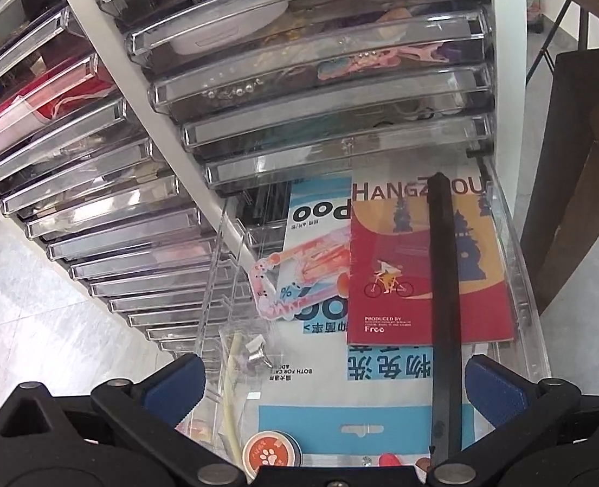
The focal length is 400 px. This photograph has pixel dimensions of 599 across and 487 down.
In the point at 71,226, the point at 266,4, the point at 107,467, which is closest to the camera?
the point at 107,467

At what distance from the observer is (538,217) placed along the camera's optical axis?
41.5 cm

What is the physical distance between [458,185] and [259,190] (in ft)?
0.588

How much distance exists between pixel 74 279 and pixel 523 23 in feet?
1.781

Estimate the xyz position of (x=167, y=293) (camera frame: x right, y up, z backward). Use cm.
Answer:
(-17.2, -6.3, -50.4)

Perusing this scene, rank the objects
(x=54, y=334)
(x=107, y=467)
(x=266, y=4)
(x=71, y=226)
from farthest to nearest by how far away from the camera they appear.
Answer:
(x=54, y=334) > (x=71, y=226) > (x=266, y=4) > (x=107, y=467)

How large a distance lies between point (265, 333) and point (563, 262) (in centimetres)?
38.5

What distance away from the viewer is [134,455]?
5.5 cm

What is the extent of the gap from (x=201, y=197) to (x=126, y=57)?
14.5cm

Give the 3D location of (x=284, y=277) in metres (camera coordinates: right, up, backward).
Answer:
(-0.012, -0.026, -0.317)

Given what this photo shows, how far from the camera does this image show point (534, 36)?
4.493 ft

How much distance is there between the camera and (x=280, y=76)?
0.264 m

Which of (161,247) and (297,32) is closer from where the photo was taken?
(297,32)

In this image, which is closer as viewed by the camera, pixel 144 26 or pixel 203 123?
pixel 144 26

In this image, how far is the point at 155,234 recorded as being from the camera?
404 mm

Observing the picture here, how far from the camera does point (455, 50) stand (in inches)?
8.92

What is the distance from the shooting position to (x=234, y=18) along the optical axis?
0.229 meters

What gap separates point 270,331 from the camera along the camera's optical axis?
29.6 centimetres

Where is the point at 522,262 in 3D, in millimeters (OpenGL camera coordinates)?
(158, -12, -257)

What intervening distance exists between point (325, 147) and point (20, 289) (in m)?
1.714

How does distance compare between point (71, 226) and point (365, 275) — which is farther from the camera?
point (71, 226)

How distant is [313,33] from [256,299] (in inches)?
7.78

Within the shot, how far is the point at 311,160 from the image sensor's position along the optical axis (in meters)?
0.309
